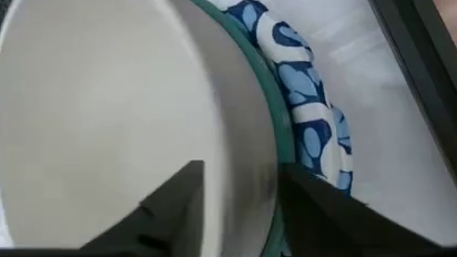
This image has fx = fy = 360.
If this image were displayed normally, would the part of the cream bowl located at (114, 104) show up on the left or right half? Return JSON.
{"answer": "left"}

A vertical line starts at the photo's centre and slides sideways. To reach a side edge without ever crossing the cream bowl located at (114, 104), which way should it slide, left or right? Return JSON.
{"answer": "right"}

